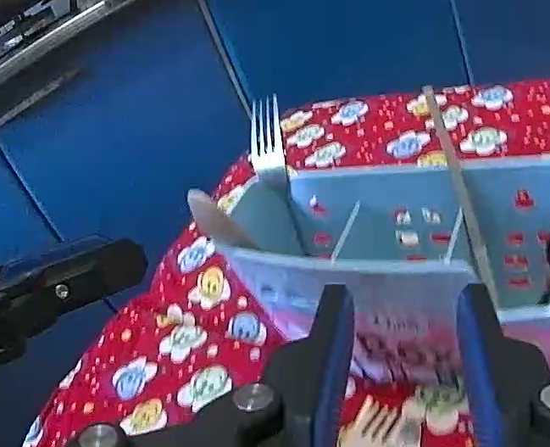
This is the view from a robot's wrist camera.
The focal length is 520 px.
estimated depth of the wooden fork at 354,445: 10.2 inches
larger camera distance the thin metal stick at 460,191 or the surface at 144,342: the surface at 144,342
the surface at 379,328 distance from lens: 9.9 inches
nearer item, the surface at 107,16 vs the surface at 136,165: the surface at 107,16
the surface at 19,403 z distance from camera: 33.9 inches
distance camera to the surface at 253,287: 11.5 inches
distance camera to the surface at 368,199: 11.1 inches
